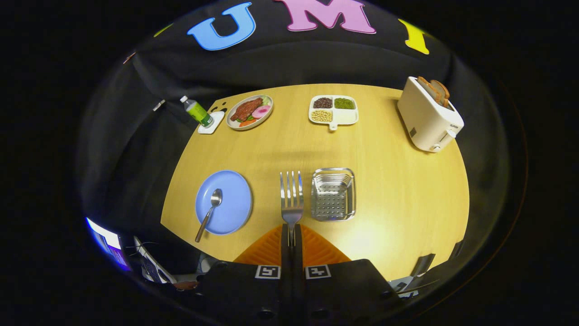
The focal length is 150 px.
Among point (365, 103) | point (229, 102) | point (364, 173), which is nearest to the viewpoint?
point (364, 173)

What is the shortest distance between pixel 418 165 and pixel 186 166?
819mm

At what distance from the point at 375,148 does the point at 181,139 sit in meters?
1.138

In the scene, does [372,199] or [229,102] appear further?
[229,102]

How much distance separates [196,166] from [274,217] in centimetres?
40.1

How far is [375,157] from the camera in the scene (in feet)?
1.094

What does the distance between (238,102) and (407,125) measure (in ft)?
2.359

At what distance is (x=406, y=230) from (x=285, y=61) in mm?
802

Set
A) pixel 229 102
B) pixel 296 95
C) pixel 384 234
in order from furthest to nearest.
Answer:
pixel 229 102 → pixel 296 95 → pixel 384 234

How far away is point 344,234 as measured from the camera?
10.77 inches

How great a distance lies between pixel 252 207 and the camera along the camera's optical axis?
1.185 ft

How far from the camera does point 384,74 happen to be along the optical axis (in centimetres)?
45.0

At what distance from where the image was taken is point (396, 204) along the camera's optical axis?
0.877 ft

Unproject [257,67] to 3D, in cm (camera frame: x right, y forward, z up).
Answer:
(-16.6, 51.7, 54.4)

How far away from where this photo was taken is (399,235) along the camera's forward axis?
23.3 cm

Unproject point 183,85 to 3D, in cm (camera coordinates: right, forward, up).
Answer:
(-66.3, 56.6, 58.1)

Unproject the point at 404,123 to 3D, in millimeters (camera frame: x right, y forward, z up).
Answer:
(355, 353, 168)

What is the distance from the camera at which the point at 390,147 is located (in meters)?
0.333

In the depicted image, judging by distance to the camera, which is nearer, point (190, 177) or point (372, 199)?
point (372, 199)

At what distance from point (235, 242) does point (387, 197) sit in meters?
0.396

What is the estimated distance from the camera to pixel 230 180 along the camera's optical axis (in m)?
0.408

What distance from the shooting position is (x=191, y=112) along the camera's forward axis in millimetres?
472

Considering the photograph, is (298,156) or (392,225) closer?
(392,225)
